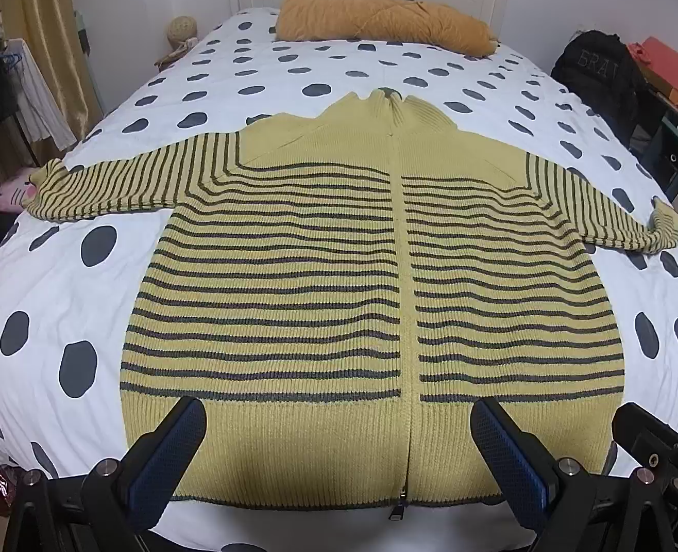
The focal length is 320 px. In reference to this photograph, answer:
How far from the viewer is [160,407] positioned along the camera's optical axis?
212 millimetres

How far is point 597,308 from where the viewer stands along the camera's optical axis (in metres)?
0.263

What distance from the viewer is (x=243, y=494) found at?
19.4 cm

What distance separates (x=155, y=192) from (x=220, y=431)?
320 millimetres

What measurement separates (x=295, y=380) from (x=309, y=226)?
0.167m

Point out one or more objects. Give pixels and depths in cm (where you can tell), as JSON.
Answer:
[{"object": "pillow", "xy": [380, 23]}, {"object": "zipper", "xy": [399, 511], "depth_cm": 20.3}, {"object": "bed", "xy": [61, 279]}]

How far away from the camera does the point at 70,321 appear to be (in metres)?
0.256

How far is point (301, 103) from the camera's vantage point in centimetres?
52.7

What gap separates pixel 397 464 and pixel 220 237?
275 millimetres

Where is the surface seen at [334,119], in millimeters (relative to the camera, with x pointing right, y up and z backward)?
(-7, 251, -466)

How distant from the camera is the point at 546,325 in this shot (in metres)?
0.256

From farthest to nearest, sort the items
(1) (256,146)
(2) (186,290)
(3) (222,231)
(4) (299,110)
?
(4) (299,110), (1) (256,146), (3) (222,231), (2) (186,290)

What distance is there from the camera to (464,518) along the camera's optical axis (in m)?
0.202

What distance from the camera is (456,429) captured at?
0.209m

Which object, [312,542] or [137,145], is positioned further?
[137,145]

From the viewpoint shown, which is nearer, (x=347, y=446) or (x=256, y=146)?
(x=347, y=446)

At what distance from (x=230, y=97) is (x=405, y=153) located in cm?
40.2

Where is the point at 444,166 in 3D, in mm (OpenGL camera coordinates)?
(145, 154, -405)
